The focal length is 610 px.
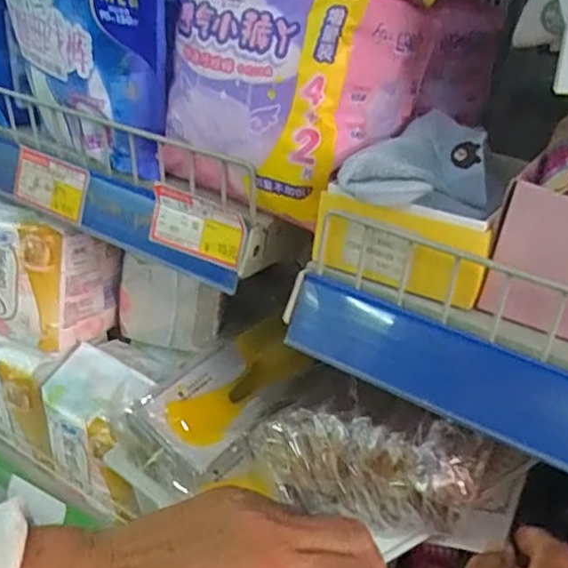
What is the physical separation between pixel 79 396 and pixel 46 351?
1.98 inches

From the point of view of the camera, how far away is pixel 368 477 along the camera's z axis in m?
0.394

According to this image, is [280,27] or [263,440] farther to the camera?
[263,440]

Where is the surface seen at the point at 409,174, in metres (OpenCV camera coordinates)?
(0.066, -0.057, 0.317)

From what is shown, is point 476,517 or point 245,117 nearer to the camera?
point 245,117

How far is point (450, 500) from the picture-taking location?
0.365 m

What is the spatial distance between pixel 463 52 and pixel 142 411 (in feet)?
1.147

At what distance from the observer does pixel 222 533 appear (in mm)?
257

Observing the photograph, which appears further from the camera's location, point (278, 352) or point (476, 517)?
point (278, 352)

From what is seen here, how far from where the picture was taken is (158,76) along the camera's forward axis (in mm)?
375

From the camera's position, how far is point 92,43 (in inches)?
14.59

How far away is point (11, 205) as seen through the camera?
47.8 cm

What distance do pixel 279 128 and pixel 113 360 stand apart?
268 mm

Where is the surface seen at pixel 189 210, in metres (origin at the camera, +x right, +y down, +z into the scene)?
(-0.059, -0.047, 0.383)

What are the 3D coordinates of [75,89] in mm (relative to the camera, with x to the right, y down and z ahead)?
(-138, -129, 399)

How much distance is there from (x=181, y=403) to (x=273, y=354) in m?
0.109

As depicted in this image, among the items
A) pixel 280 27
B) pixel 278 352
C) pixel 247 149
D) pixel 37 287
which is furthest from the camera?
pixel 278 352

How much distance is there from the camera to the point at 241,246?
363 mm

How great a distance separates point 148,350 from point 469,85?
353mm

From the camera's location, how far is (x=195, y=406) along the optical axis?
44.7 centimetres

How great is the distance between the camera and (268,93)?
0.325m

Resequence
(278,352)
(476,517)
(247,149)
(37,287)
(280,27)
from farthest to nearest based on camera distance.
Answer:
(278,352)
(37,287)
(476,517)
(247,149)
(280,27)
